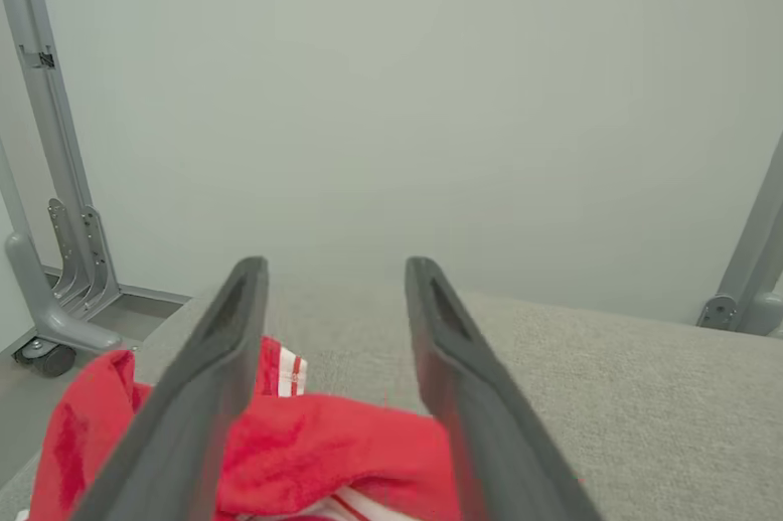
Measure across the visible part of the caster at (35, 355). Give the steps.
Physical size ≈ 8.9 cm
Endpoints: (16, 351), (71, 365)
Size in pixels = sqrt((71 - 16)^2 + (365 - 351)^2) = 57 px
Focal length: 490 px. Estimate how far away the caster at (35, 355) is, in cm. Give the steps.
Depth = focal length * physical size / size in pixels = 490 * 8.9 / 57 = 76.5 cm
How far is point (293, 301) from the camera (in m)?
0.406
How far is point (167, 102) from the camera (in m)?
0.724
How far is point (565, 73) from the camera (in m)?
0.553
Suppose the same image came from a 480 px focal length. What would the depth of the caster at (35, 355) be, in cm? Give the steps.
Depth = focal length * physical size / size in pixels = 480 * 8.9 / 57 = 74.9 cm
